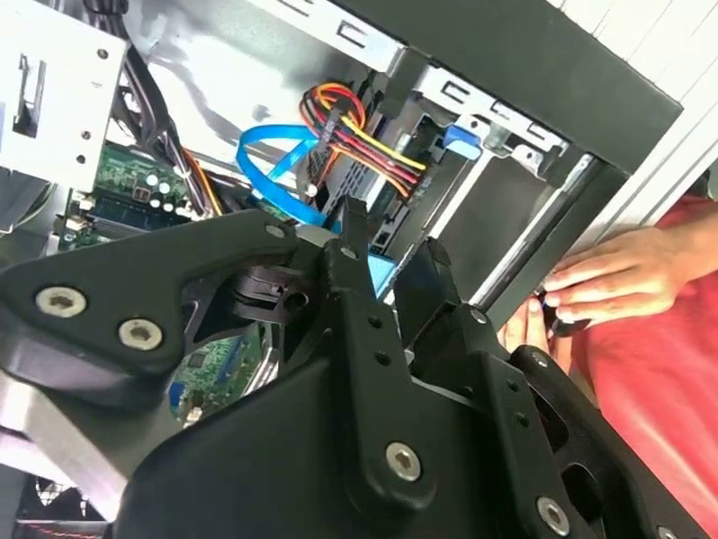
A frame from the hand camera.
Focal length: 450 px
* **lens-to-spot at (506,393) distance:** 8.8 centimeters
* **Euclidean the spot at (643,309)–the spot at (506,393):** 43.8 centimeters
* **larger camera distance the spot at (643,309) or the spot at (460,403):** the spot at (643,309)
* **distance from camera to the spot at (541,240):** 22.9 centimeters
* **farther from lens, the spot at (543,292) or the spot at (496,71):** the spot at (543,292)
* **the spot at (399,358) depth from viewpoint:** 8.3 centimeters
